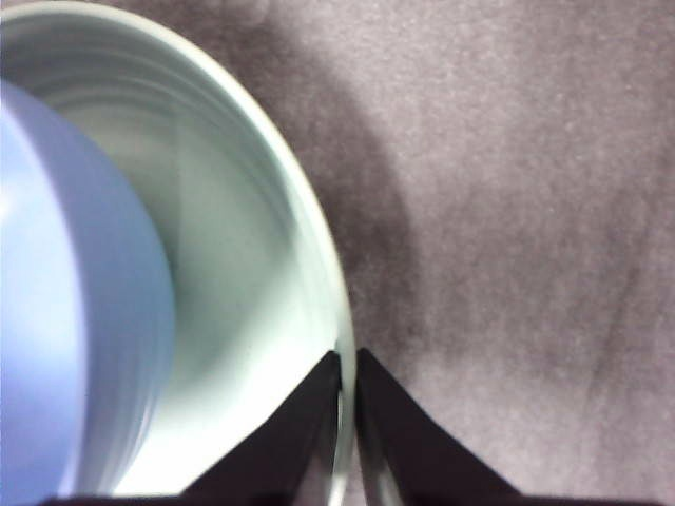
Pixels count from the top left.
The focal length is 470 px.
Query: I need to know which of the point at (166, 443) and the point at (457, 129) is farther from the camera. Reply in plain English.
Result: Looks like the point at (166, 443).
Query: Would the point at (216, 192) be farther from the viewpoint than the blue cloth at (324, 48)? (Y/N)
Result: There isn't a blue cloth in this view.
Query: How far away does the point at (648, 414) sit from the point where this was shot? Round it. Reply in plain English.
Result: About 11 centimetres from the camera.
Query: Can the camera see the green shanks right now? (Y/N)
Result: N
